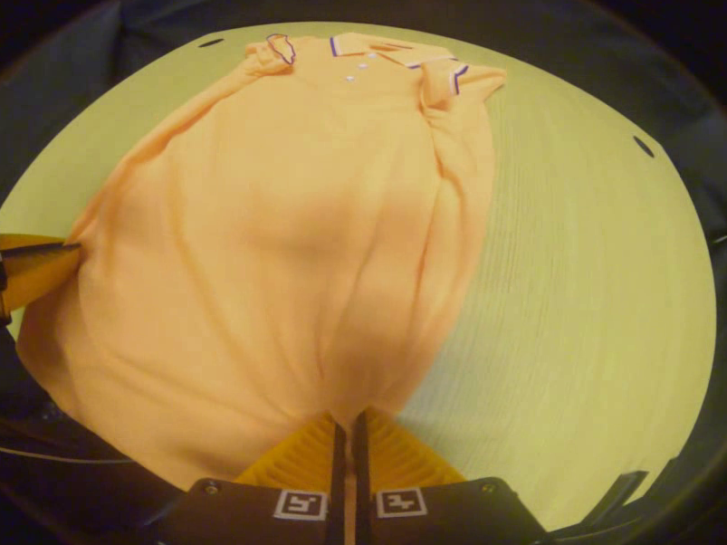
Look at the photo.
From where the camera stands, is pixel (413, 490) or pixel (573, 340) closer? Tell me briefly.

Should be pixel (413, 490).

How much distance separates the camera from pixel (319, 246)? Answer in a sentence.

Its depth is about 15.8 centimeters.

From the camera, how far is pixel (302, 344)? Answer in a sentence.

I'd say 14.1 centimeters.

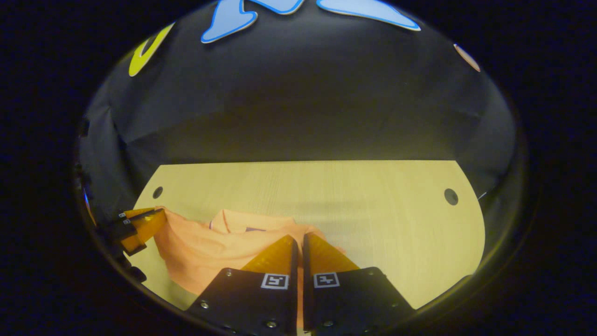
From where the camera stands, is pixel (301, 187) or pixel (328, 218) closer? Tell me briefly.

Should be pixel (328, 218).

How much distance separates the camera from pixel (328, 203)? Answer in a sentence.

Its depth is about 27.8 centimeters.

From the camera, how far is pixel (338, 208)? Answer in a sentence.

I'd say 26.7 centimeters.

